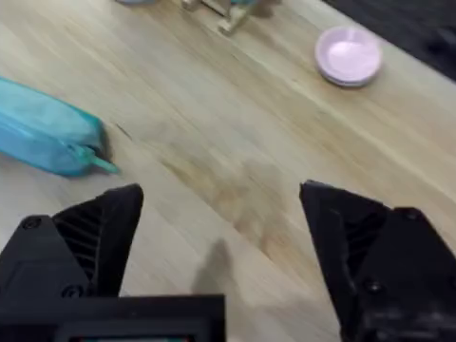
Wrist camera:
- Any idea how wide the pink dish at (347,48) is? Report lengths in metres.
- 0.078 m.
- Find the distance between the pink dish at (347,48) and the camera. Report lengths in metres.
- 0.433 m.
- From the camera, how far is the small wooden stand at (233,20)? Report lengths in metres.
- 0.456 m.
